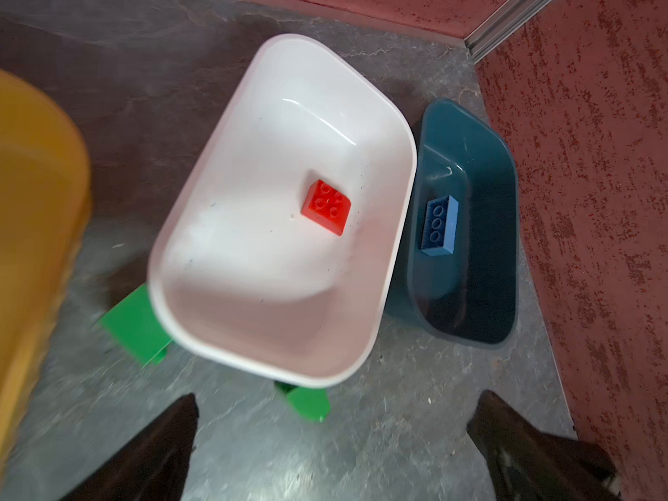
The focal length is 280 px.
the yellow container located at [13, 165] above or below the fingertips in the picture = above
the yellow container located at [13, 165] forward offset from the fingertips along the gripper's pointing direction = 12.7 cm
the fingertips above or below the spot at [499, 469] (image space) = above
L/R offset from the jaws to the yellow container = 20.7 cm left
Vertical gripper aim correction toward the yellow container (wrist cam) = up
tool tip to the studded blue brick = 29.1 cm
